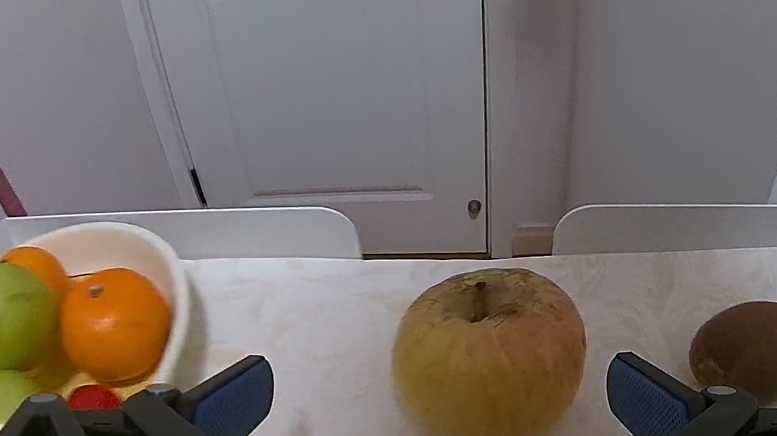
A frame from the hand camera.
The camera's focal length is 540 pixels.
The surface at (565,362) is 0.050 meters above the table.
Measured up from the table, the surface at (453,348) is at 0.057 meters.
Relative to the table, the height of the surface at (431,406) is 0.039 meters.
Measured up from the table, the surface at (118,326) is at 0.041 meters.
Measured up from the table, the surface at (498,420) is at 0.040 meters.
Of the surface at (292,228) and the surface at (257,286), the surface at (292,228) is higher.
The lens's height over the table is 0.201 meters.
